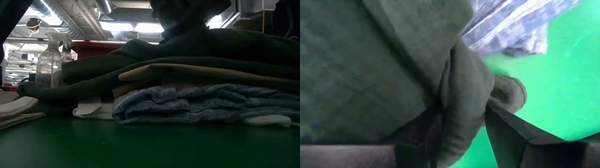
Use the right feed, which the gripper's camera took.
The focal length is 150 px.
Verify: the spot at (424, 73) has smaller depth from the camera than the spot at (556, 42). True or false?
True
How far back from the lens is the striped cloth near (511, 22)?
About 0.111 m
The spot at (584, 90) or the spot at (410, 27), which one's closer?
The spot at (410, 27)
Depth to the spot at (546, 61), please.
About 0.131 m
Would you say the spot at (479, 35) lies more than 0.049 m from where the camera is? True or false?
True
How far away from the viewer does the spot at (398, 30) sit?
About 0.079 m
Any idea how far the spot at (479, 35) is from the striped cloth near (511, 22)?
About 0.025 m
